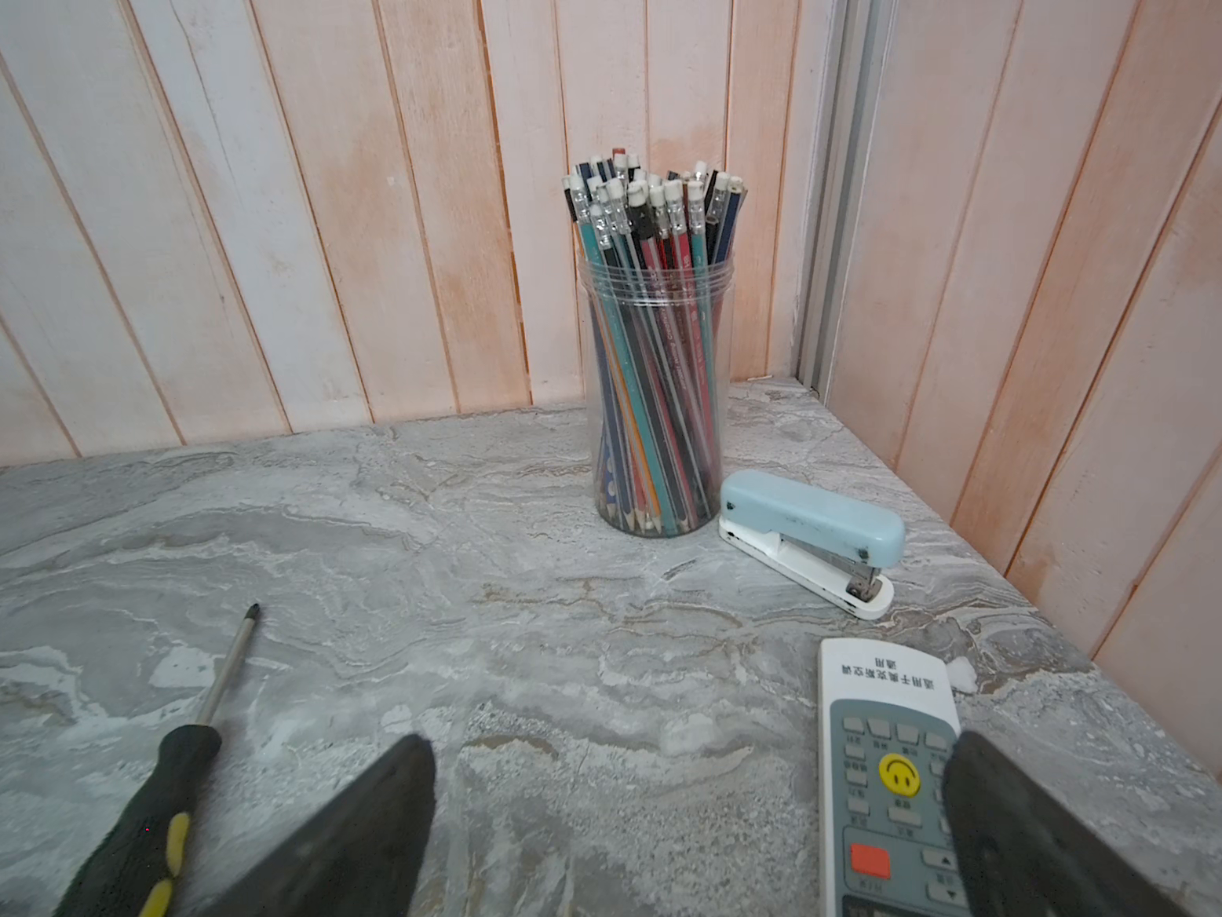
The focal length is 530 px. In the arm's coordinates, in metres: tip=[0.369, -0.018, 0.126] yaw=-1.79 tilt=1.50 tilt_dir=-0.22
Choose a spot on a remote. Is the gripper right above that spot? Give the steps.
Remote: at (891, 783)
Spot straight below the gripper: below the image
Error right in the image ≈ 0.075 m
Error up in the image ≈ 0.053 m
Image right, in the arm's axes = (cos(yaw), sin(yaw)) = (cos(-1.79), sin(-1.79)) = (-0.217, -0.976)
Image up, in the arm's axes = (-sin(yaw), cos(yaw)) = (0.976, -0.217)
Move = error right × image right + error up × image up = 0.075 × (-0.217, -0.976) + 0.053 × (0.976, -0.217) = (0.035, -0.085) m
New position = tip + move = (0.369, -0.018) + (0.035, -0.085) = (0.404, -0.103) m
Distance to move = √(0.035² + (-0.085)²) = 0.092 m
Lined up (within 0.02 m)? 0.092 ≥ 0.02, so no
